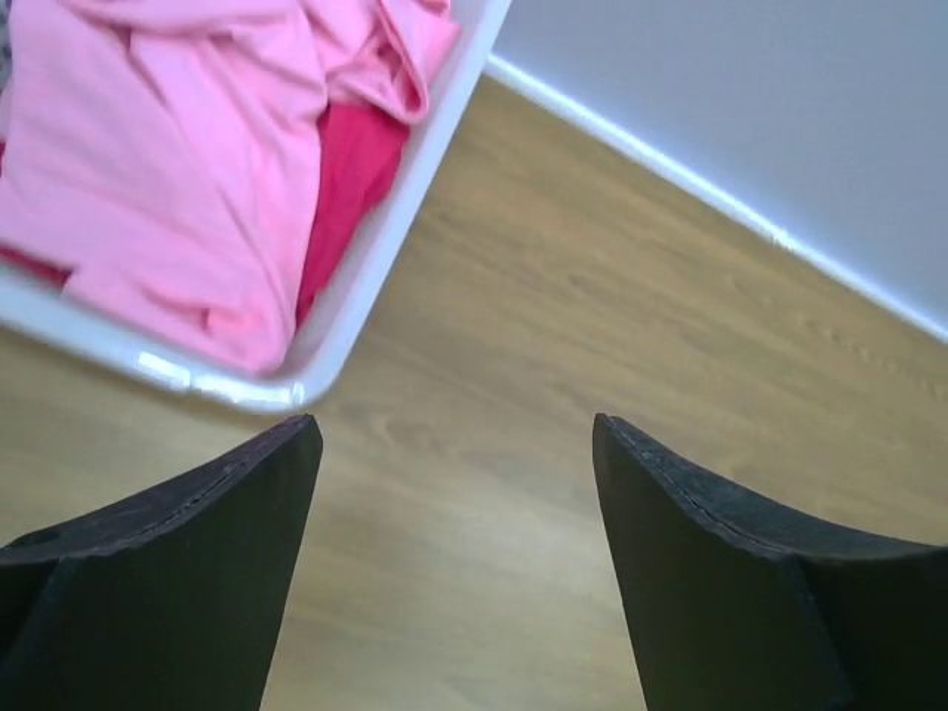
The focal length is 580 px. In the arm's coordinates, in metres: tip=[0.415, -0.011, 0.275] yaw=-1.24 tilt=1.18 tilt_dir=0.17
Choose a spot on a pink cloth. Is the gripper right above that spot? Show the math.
Pink cloth: pixel (159, 178)
Spot straight below the gripper: (335, 483)
Gap right in the picture ≈ -0.112 m
Gap up in the picture ≈ 0.156 m
Picture right, in the arm's axes = (cos(yaw), sin(yaw)) = (cos(-1.24), sin(-1.24)) = (0.325, -0.946)
Picture up, in the arm's axes = (-sin(yaw), cos(yaw)) = (0.946, 0.325)
Move = gap right × picture right + gap up × picture up = -0.112 × (0.325, -0.946) + 0.156 × (0.946, 0.325) = (0.111, 0.157) m
New position = tip + move = (0.415, -0.011) + (0.111, 0.157) = (0.526, 0.146) m
Distance to move = √(0.111² + 0.157²) = 0.192 m
Lined up (within 0.02 m)? 0.192 ≥ 0.02, so no
